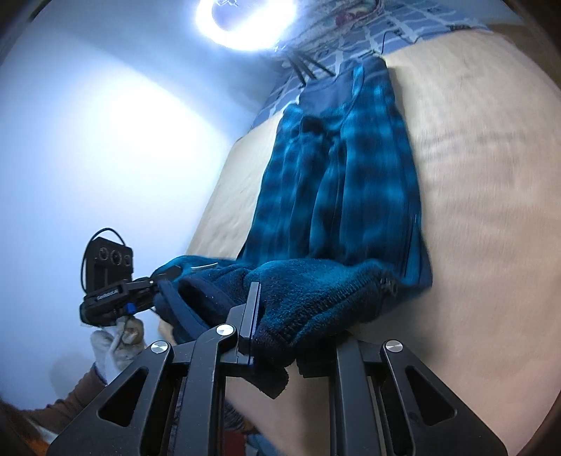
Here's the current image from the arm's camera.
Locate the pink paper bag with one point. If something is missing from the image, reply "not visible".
not visible
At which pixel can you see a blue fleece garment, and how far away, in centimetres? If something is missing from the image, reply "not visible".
(x=350, y=175), 24.0 cm
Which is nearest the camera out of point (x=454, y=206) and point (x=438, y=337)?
point (x=438, y=337)
